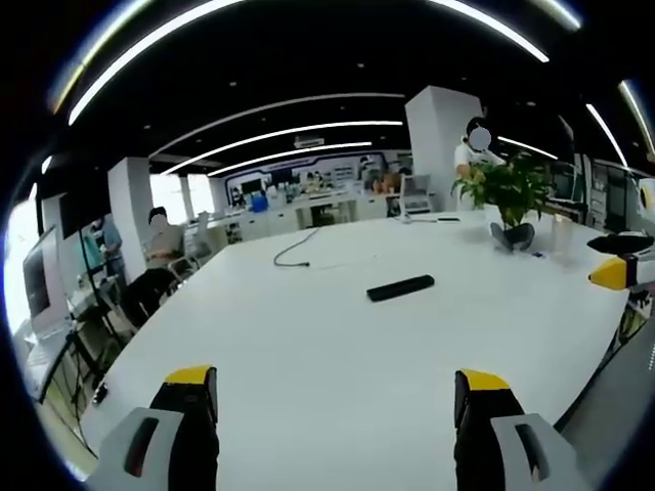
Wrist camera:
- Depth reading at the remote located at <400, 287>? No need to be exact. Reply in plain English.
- Maybe 43 cm.
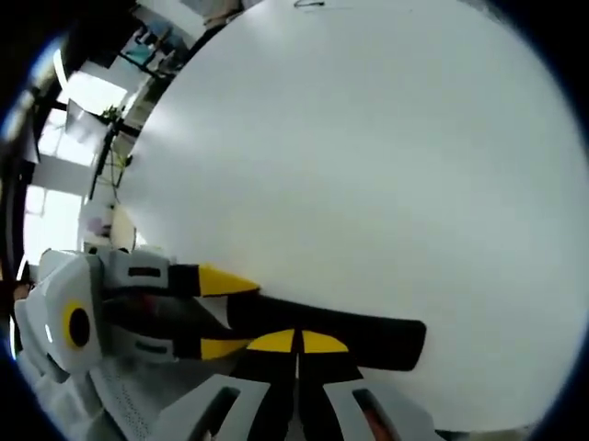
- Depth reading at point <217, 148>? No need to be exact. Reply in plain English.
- Maybe 21 cm.
